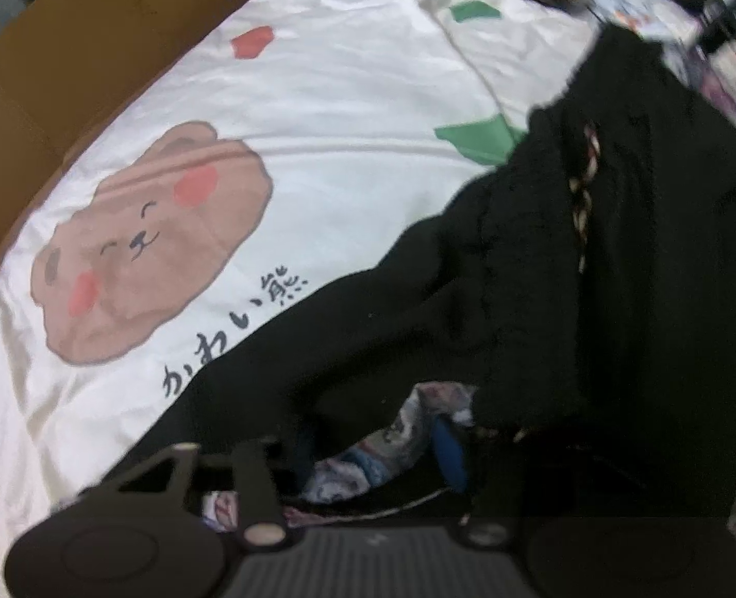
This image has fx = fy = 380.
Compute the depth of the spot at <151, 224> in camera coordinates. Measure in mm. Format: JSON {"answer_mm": 222}
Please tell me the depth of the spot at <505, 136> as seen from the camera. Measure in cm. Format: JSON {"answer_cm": 19.5}
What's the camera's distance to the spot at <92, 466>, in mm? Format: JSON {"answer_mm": 157}
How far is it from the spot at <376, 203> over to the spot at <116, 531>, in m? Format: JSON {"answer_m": 0.177}
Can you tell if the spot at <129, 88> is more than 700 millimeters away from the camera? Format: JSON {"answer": false}
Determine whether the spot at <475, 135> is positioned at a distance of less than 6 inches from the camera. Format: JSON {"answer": false}
